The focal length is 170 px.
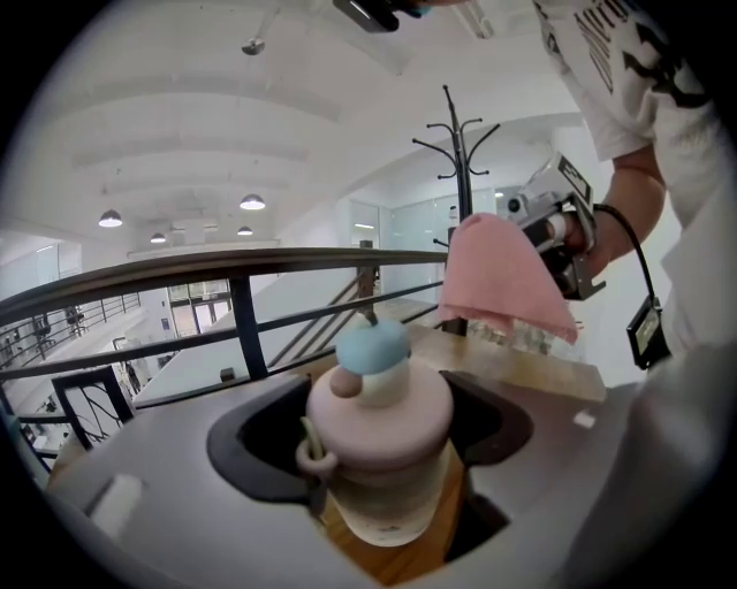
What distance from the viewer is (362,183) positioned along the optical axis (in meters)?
2.396

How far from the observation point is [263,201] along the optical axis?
2.945m

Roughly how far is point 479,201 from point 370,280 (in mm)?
2604

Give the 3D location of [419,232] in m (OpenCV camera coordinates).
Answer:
(1.111, -1.421, 3.822)

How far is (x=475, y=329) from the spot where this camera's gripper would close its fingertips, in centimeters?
298.3

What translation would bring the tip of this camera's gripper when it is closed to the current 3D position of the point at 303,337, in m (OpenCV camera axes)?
(-0.882, 0.505, 1.997)

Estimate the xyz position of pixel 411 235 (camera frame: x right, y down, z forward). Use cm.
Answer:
(95.5, -141.3, 398.0)

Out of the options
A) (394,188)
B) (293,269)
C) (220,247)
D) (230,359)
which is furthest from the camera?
(220,247)

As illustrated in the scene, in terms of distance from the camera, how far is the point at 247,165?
2.938 metres

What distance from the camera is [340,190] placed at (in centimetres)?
262.5

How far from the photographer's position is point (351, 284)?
2.483 meters

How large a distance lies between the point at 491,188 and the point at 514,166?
1.938 ft

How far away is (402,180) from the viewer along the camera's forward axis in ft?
11.945

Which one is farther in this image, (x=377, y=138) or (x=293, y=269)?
(x=377, y=138)

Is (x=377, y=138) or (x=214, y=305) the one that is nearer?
(x=377, y=138)

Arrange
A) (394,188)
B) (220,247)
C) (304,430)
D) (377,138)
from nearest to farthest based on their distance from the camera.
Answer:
(304,430)
(377,138)
(394,188)
(220,247)

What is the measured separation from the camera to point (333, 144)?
2577 mm

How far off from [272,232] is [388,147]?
570.4cm

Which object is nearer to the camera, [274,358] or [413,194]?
[274,358]

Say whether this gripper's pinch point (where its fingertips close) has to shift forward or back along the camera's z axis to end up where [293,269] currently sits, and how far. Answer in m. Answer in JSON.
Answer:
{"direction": "forward", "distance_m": 0.432}

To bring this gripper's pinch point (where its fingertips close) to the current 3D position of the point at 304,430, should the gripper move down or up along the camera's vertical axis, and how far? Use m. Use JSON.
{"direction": "down", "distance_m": 0.024}

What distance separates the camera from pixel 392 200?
4.060 meters

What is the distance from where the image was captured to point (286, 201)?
449.7 centimetres

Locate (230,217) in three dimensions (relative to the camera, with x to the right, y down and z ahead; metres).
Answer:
(-4.519, -2.455, 4.419)

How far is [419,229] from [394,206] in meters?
0.966

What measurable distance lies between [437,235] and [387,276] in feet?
5.574

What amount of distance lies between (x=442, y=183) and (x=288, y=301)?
11.802 ft
